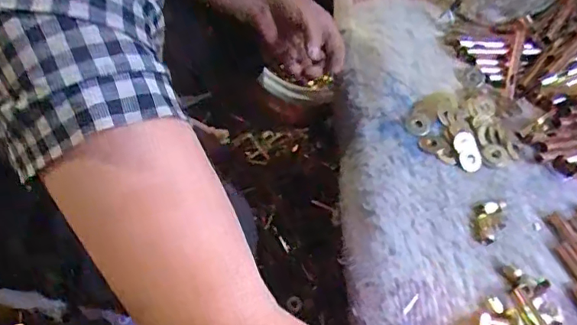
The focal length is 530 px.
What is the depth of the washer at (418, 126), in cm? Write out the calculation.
Opposite edges: (405, 124), (432, 124)
Real size: about 2.8 cm
Size in the image = 432 - 405 = 27 px
Distance = focal length * real size / size in the image = 530 * 2.8 / 27 = 55.0 cm
